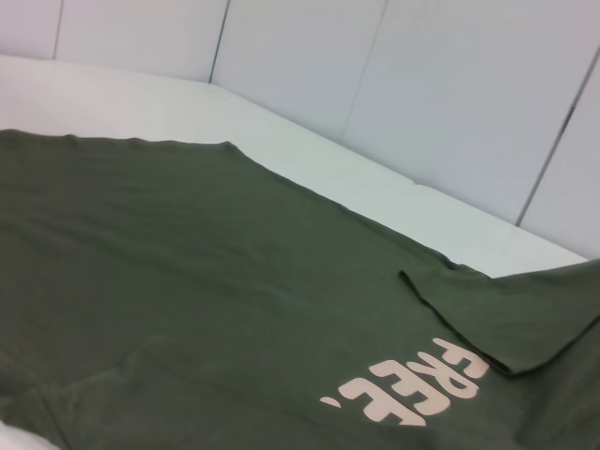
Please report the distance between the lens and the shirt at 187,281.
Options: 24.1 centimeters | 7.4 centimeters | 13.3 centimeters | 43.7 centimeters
43.7 centimeters
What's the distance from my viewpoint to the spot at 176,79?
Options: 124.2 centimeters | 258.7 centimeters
124.2 centimeters
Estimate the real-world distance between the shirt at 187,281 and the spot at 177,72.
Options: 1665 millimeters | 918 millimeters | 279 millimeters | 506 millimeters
918 millimeters
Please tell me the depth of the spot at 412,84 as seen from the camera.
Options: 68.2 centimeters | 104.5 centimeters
104.5 centimeters
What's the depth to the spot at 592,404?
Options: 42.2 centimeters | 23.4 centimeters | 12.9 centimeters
42.2 centimeters
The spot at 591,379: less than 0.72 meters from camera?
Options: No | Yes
Yes
